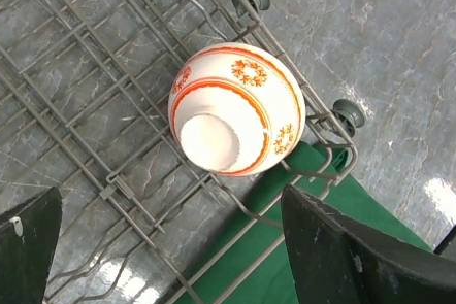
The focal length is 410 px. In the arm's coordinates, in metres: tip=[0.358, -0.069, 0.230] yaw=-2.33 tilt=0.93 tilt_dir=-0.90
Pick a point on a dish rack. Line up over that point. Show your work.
Dish rack: pixel (21, 32)
Spot straight below the gripper: (130, 178)
Offset right in the image ≈ -0.095 m
Offset up in the image ≈ 0.126 m
Image right, in the arm's axes = (cos(yaw), sin(yaw)) = (cos(-2.33), sin(-2.33)) = (-0.688, -0.725)
Image up, in the arm's axes = (-sin(yaw), cos(yaw)) = (0.725, -0.688)
Move = offset right × image right + offset up × image up = -0.095 × (-0.688, -0.725) + 0.126 × (0.725, -0.688) = (0.157, -0.018) m
New position = tip + move = (0.358, -0.069) + (0.157, -0.018) = (0.515, -0.087) m
Distance to move = √(0.157² + (-0.018)²) = 0.158 m
Already lined up (within 0.02 m)? 0.158 ≥ 0.02, so no
